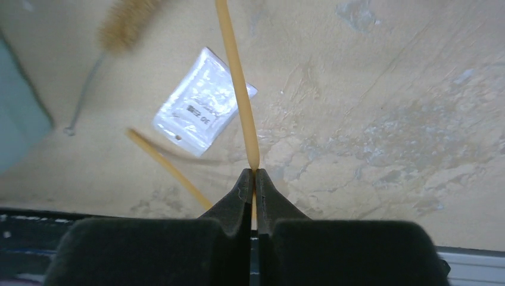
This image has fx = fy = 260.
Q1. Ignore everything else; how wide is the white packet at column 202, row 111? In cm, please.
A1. 5.8 cm.

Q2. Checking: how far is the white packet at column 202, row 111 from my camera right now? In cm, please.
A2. 24.7 cm.

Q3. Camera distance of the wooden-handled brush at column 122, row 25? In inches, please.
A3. 8.3 in.

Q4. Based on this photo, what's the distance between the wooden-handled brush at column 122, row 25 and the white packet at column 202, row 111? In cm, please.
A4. 9.5 cm.

